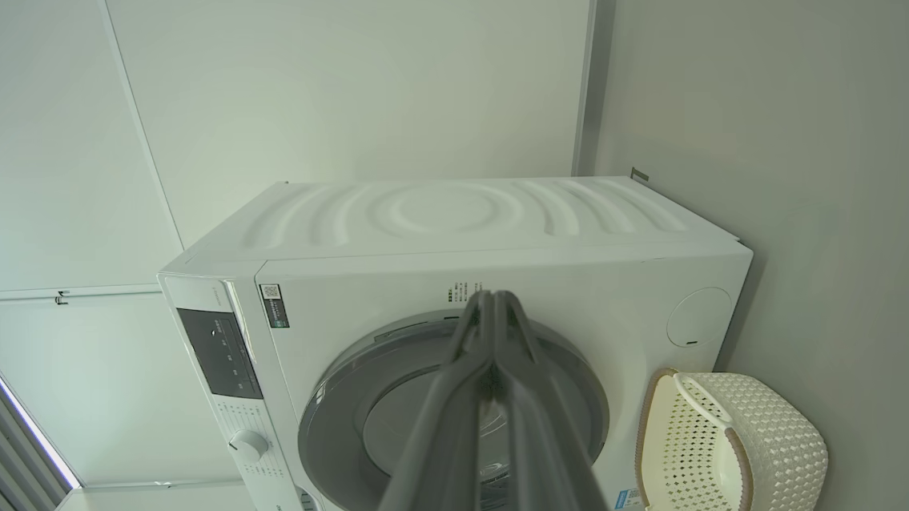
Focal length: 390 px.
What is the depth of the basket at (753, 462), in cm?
59.7
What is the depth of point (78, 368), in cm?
127.7
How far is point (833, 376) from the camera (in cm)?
45.8
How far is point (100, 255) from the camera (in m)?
1.140
